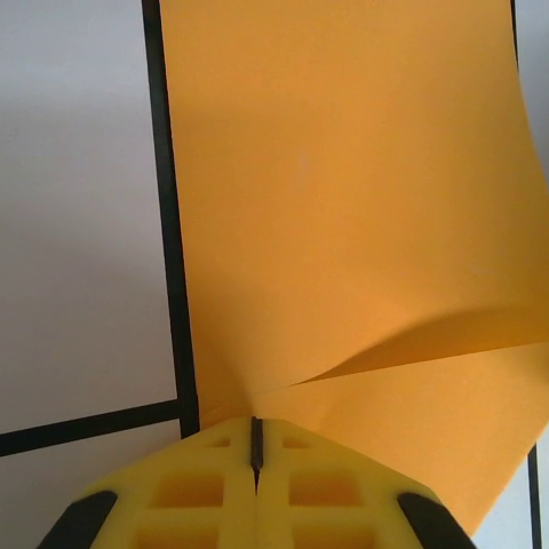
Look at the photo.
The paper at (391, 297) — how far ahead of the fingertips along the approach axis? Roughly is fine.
28 millimetres

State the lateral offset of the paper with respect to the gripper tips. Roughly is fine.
right by 33 millimetres

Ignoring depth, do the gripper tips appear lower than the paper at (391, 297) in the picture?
yes

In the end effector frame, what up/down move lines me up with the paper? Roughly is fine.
up by 18 millimetres

